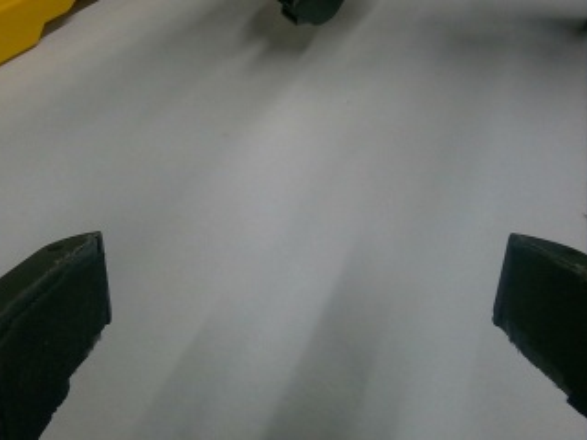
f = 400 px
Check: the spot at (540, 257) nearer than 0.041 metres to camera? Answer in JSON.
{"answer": false}
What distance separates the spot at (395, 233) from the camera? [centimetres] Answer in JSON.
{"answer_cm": 17.8}
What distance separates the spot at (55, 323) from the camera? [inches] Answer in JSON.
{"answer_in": 2.5}
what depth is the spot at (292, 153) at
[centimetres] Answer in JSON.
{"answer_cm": 19.3}
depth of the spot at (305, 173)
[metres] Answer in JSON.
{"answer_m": 0.187}
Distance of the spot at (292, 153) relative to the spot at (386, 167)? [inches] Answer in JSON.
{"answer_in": 1.8}
